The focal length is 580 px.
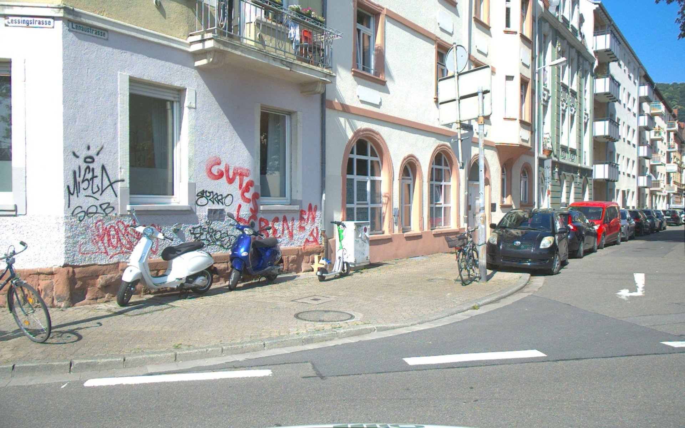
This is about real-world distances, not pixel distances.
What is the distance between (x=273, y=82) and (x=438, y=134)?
8.08 m

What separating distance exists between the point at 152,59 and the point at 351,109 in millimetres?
5946

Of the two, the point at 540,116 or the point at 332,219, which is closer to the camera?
the point at 332,219

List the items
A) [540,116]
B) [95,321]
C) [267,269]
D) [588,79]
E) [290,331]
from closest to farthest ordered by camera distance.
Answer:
[290,331] → [95,321] → [267,269] → [540,116] → [588,79]

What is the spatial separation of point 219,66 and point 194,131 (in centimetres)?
123

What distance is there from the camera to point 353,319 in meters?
8.14

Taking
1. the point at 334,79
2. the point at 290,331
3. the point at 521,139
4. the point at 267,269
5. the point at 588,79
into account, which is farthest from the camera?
the point at 588,79

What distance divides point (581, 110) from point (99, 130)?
3303 cm

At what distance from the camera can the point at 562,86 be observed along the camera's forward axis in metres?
32.3

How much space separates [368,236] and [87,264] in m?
6.91

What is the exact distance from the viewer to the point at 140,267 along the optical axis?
344 inches

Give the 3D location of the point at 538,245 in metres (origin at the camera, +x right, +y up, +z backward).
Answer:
(4.41, -0.77, -13.37)

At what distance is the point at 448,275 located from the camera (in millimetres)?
13053

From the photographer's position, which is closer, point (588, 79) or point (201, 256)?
point (201, 256)

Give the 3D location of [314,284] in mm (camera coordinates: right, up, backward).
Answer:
(-655, -1389, -11312)

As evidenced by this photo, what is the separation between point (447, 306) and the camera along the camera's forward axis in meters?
9.16

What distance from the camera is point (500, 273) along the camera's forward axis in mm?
13633

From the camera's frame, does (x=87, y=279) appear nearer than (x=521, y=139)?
Yes

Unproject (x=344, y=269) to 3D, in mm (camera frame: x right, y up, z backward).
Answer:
(-86, -1232, -12628)

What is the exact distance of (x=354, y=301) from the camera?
9.60 meters

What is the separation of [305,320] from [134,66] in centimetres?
490

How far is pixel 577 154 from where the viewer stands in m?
35.4

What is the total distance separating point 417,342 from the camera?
686 centimetres
